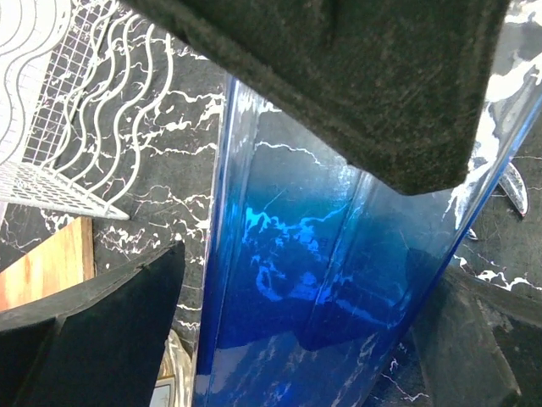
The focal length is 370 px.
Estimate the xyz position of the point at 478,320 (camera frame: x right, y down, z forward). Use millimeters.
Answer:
(49, 27, 82)

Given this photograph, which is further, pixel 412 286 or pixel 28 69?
pixel 28 69

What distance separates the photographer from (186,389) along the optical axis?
0.27 meters

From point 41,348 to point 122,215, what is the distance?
1.018ft

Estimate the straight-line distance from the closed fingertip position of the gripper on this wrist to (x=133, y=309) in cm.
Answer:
6.4

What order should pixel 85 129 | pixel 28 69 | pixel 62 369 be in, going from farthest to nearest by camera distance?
pixel 28 69
pixel 85 129
pixel 62 369

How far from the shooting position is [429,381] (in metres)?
0.11

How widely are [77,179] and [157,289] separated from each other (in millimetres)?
324

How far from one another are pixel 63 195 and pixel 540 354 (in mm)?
397

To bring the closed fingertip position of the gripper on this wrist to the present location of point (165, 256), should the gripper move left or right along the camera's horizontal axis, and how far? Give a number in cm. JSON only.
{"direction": "left", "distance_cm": 4.5}

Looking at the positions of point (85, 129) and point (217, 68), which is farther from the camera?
point (85, 129)

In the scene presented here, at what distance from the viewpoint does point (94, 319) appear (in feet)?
0.28

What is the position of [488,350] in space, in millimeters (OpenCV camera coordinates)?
(48, 33, 77)

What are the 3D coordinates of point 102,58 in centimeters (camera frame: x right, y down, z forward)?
(-20.8, -18.0, 46.7)

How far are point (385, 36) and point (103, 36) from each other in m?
0.52

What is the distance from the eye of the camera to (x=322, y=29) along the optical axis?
4.6 cm

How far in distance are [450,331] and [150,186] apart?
0.31 m

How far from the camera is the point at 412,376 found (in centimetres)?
18.8

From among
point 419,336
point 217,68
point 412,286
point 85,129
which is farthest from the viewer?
point 85,129

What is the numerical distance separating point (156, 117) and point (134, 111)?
0.136 feet

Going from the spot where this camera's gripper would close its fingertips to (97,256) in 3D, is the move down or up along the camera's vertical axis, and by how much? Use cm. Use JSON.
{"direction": "down", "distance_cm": 3.5}

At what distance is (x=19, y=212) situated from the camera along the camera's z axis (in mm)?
523

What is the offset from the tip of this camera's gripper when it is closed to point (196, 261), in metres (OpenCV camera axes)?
(-0.068, 0.028, 0.152)

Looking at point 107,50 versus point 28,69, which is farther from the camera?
point 28,69

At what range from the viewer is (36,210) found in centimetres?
49.4

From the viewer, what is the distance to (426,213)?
3.37 inches

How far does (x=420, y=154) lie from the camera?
2.26 inches
